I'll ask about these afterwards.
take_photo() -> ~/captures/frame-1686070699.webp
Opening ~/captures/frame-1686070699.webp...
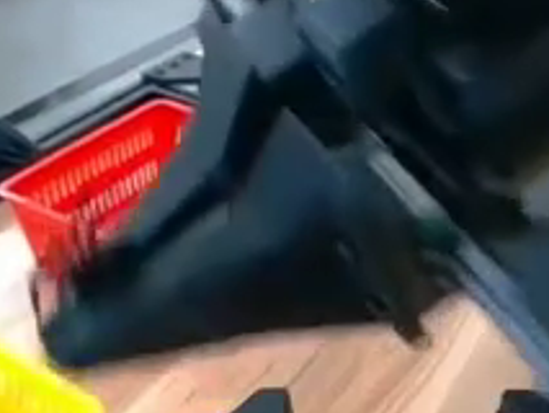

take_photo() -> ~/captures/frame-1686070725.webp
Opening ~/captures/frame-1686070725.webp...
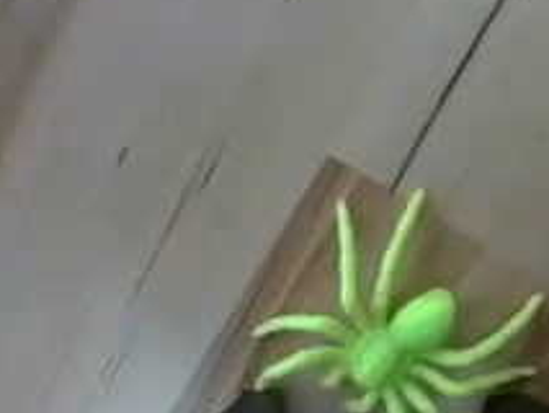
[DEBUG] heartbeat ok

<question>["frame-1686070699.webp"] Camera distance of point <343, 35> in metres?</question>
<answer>The depth is 0.167 m.</answer>
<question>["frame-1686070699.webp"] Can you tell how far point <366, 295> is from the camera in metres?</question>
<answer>About 0.172 m from the camera.</answer>
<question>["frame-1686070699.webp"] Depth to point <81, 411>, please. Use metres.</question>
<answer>Roughly 0.342 m from the viewpoint.</answer>
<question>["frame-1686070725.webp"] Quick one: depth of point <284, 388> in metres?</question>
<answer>That's 0.093 m.</answer>
